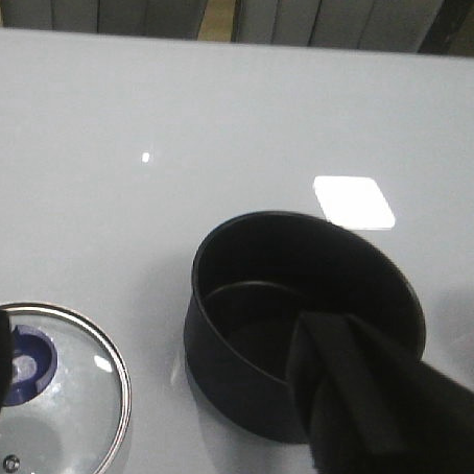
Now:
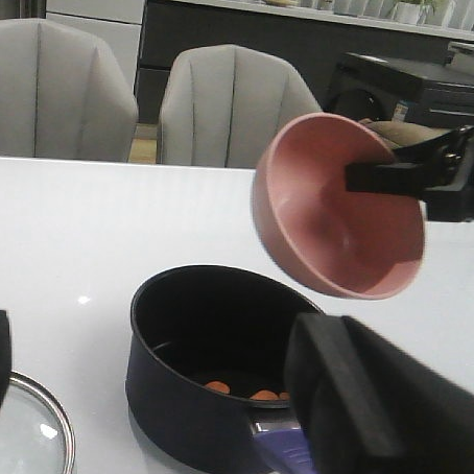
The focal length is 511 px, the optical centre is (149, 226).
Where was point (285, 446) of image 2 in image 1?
hidden
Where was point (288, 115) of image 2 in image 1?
out of view
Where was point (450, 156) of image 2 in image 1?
out of view
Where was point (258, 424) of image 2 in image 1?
hidden
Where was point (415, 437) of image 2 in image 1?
on the gripper
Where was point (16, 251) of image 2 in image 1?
[76, 163]
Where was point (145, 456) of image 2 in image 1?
[199, 408]
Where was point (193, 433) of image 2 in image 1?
[249, 403]
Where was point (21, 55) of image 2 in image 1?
out of view
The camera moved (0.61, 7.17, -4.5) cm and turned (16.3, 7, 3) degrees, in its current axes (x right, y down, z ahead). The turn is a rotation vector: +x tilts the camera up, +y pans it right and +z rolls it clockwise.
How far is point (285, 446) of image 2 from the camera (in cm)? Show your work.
Same point in image 1: hidden, so can't triangulate
Depth by eye ≈ 30.8 cm
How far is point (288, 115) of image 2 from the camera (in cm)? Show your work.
Same point in image 1: out of view, so can't triangulate
Depth by eye ≈ 141.2 cm
